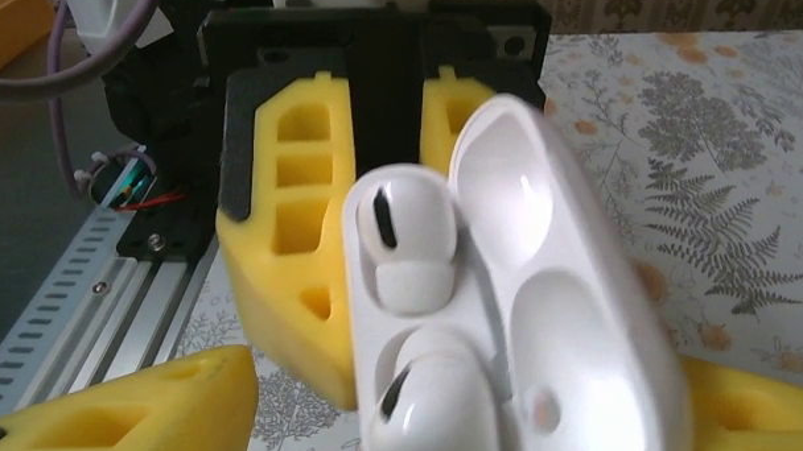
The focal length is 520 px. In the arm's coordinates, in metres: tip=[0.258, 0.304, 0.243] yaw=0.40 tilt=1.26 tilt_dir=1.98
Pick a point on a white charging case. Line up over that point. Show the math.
White charging case: pixel (558, 319)
Where the gripper would land: (422, 367)
Offset right in the image ~ 0.017 m
Offset up in the image ~ -0.011 m (as if seen from straight overhead; perspective puts the point's pixel above the landing spot)
Image right, in the arm's axes = (cos(yaw), sin(yaw)) = (cos(0.40), sin(0.40)) = (0.921, 0.389)
Image up, in the arm's axes = (-sin(yaw), cos(yaw)) = (-0.389, 0.921)
Move = offset right * image right + offset up * image up = 0.017 * (0.921, 0.389) + (-0.011) * (-0.389, 0.921) = (0.020, -0.004) m
Goal = tip + move = (0.258, 0.304) + (0.020, -0.004) = (0.278, 0.300) m
Distance to move = sqrt(0.020**2 + (-0.004)**2) = 0.02040 m
Already lined up (within 0.02 m)? 0.02040 >= 0.02, so no
